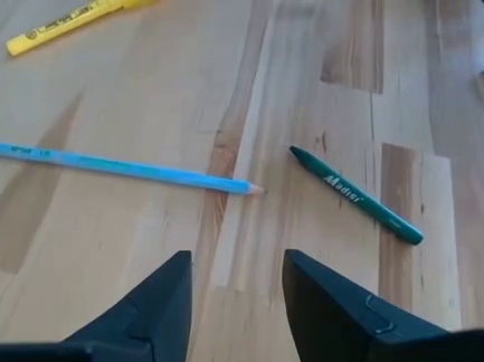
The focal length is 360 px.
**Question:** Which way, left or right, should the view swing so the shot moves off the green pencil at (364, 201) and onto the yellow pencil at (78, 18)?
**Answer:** left

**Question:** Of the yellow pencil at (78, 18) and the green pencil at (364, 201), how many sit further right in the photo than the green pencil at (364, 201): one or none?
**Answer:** none

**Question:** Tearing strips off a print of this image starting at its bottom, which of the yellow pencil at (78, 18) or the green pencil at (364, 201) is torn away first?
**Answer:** the green pencil

